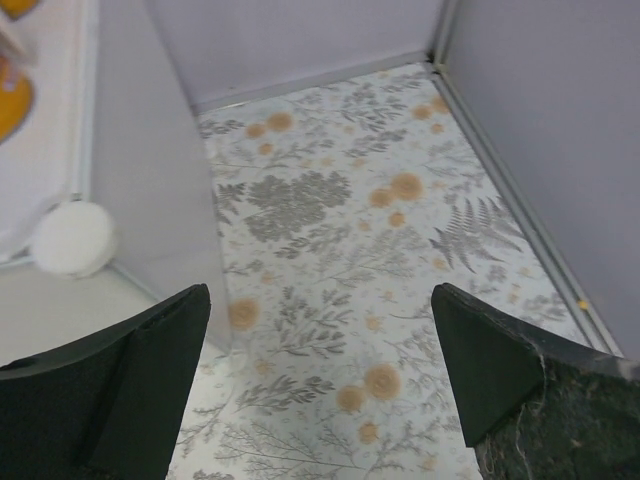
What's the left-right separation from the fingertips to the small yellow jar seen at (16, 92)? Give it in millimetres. left by 167mm
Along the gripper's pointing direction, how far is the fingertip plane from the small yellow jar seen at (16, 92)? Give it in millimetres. 117mm
